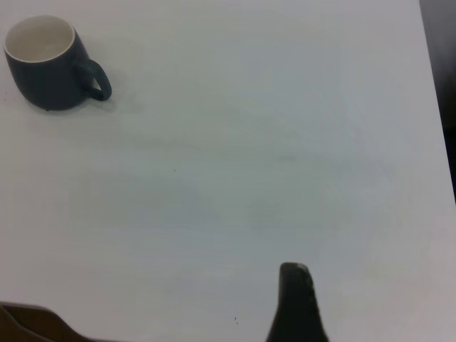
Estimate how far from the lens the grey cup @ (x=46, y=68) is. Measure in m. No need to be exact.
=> ~0.49 m.
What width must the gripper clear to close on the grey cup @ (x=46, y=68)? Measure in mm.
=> ~97 mm.
